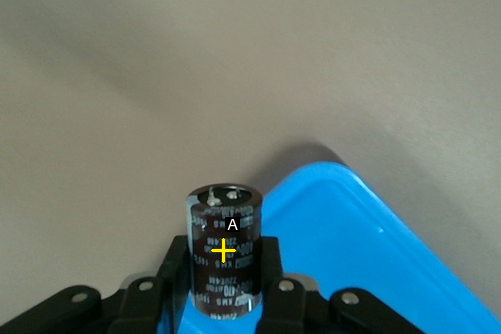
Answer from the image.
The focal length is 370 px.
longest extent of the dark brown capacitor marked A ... 52 mm
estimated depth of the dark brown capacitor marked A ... 136 mm
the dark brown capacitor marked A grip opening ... 27 mm
